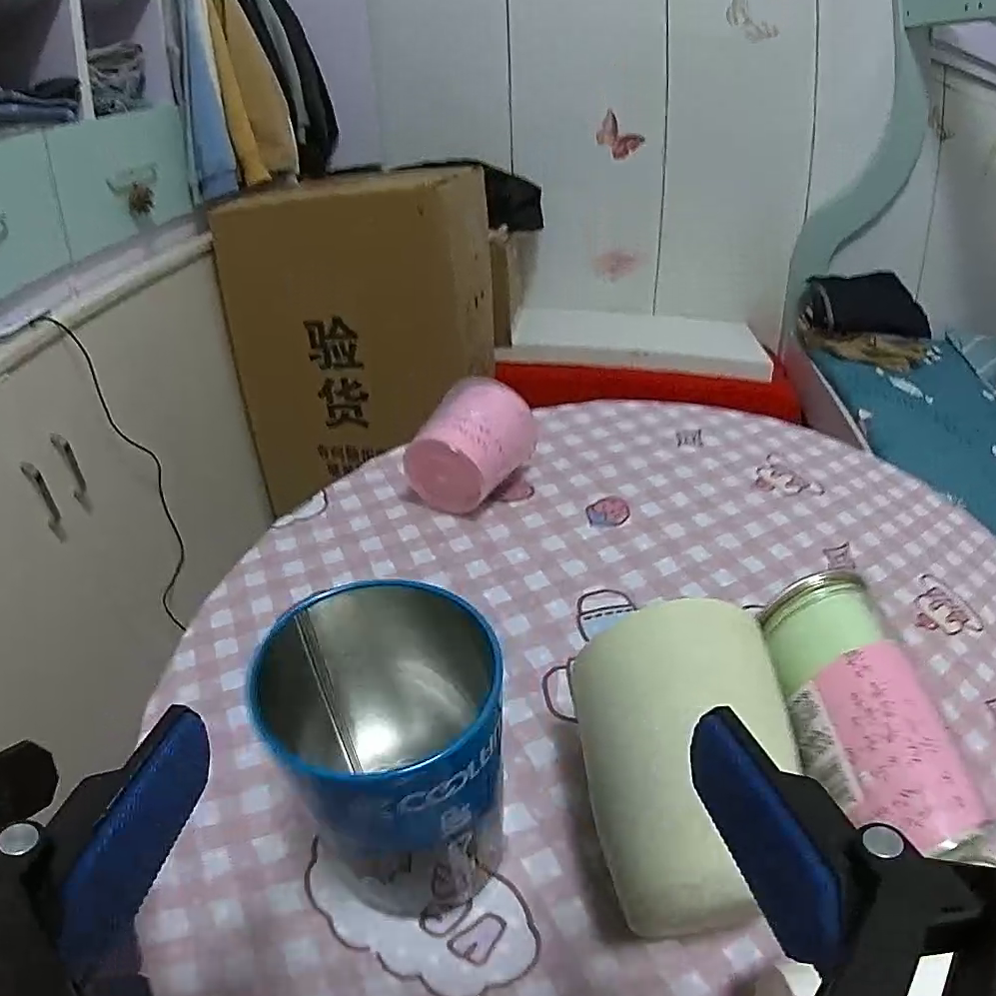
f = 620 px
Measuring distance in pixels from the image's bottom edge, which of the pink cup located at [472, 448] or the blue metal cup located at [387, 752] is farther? the pink cup
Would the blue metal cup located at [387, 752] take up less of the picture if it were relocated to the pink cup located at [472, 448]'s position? yes
